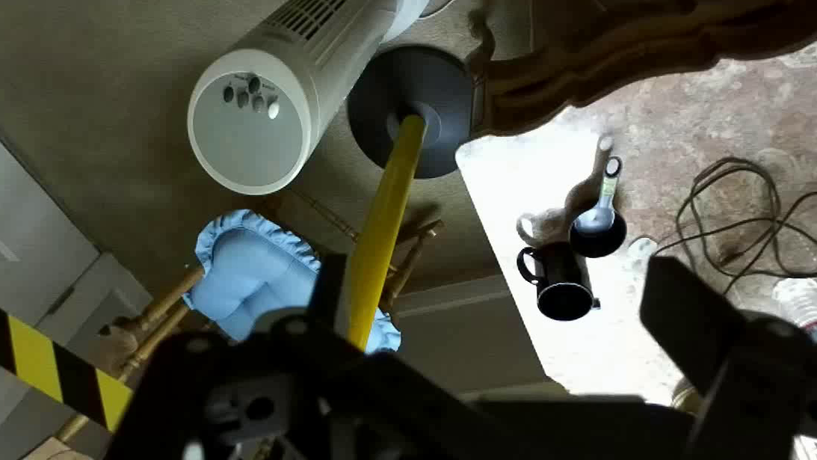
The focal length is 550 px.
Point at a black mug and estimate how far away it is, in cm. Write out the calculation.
Position in the image: (564, 295)
Endpoints: (541, 247), (578, 318)
Size in the image = √((578 − 541)² + (318 − 247)²) = 80 px
Actual size ≈ 12.0 cm
Depth = focal length × actual size / size in the image = 550 × 12.0 / 80 = 82.5 cm
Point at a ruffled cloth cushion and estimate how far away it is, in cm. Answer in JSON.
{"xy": [259, 262], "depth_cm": 114.4}
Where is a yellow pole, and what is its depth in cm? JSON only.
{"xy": [368, 264], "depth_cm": 88.5}
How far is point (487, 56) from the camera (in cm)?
106.7
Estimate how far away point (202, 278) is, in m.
1.213
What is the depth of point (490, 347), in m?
1.466
